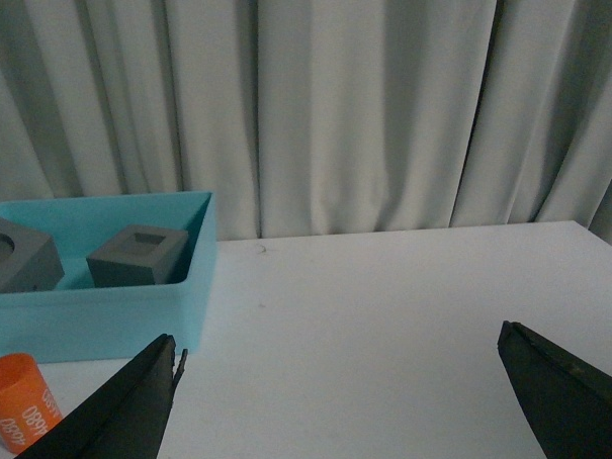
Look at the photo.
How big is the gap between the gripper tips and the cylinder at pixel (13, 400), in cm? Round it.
35 cm.

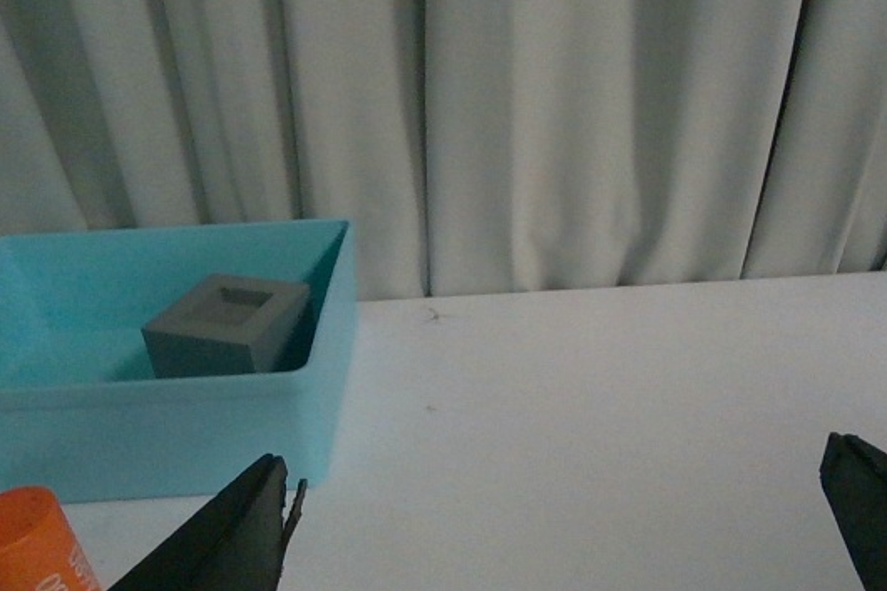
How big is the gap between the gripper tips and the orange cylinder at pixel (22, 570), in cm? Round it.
35 cm.

